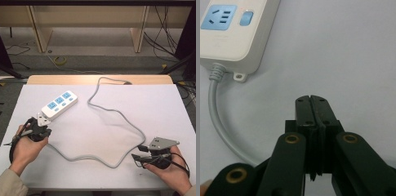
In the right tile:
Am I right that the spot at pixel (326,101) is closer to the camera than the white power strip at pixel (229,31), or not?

yes

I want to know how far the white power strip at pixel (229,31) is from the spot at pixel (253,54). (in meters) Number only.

0.035

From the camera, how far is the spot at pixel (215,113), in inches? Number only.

6.5

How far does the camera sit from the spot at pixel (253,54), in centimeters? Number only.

17.4

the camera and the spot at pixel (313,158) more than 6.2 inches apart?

no

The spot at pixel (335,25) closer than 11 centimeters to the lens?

no

